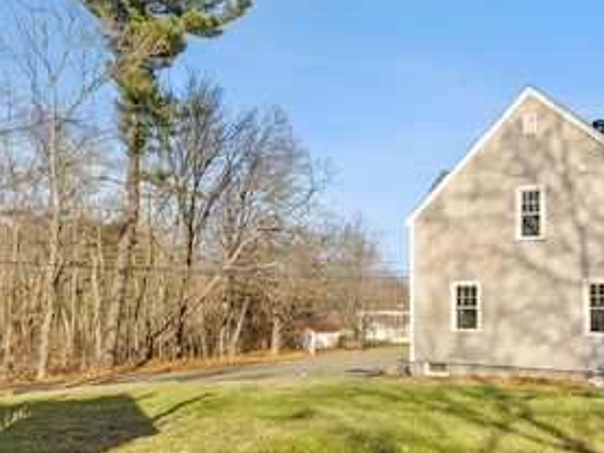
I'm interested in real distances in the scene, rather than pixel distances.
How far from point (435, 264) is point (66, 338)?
15742 millimetres

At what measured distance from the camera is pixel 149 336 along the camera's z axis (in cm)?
2917

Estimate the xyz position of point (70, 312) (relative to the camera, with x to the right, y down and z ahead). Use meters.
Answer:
(-8.84, 3.59, 26.89)

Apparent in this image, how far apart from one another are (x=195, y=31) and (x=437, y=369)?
52.2 feet

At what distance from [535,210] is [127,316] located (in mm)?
18952

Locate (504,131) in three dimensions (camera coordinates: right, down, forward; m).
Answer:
(5.49, -2.55, 16.62)

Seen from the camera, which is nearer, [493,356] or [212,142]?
[493,356]

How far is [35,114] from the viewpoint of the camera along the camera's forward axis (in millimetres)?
4259

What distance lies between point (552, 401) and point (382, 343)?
3124 centimetres

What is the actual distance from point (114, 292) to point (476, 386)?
56.3 ft

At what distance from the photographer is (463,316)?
17.1 m

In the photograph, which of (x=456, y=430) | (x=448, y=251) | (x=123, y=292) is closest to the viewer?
(x=456, y=430)

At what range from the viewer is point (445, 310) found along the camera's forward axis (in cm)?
1739

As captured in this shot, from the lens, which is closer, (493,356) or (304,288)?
(493,356)

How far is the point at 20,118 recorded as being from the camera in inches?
160

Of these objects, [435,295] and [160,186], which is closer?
[435,295]

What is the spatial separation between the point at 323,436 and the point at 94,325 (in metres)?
21.1

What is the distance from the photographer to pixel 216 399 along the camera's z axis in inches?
472

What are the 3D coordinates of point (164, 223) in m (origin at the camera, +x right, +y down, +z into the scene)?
(-6.11, 0.04, 31.42)

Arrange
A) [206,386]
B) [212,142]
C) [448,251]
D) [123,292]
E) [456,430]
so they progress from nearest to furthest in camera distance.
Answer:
[456,430] → [206,386] → [448,251] → [123,292] → [212,142]

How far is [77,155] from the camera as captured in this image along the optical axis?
2500cm

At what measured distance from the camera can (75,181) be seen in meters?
26.4

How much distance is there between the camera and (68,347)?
26221 millimetres
